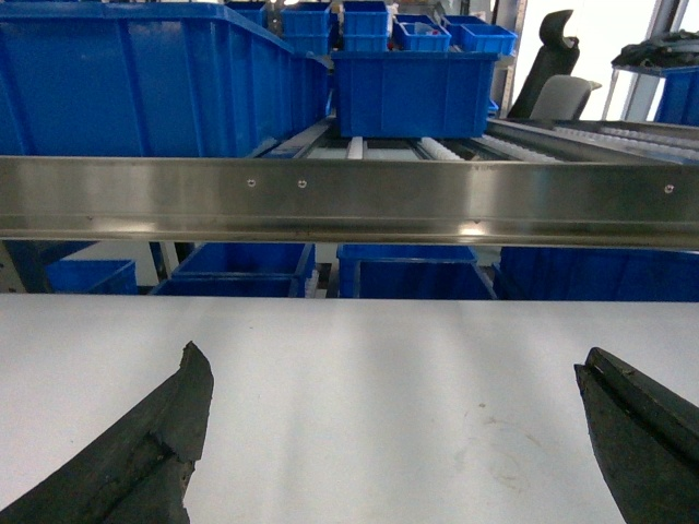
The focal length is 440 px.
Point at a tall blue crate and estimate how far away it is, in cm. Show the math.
Location: (375, 272)
Edge pixels: (339, 271), (481, 273)
Size in pixels = √((481 - 339)² + (273 - 271)²) = 142 px
True size ≈ 40.0 cm
Distance = focal length · true size / size in pixels = 440 · 40.0 / 142 = 123.9 cm
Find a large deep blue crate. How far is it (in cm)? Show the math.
Location: (433, 95)
Edge pixels: (338, 93), (488, 95)
Size in pixels = √((488 - 338)² + (95 - 93)²) = 150 px
True size ≈ 31.3 cm
Distance = focal length · true size / size in pixels = 440 · 31.3 / 150 = 91.8 cm
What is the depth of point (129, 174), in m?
0.485
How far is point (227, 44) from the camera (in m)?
0.464
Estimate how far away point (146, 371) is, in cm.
46.6
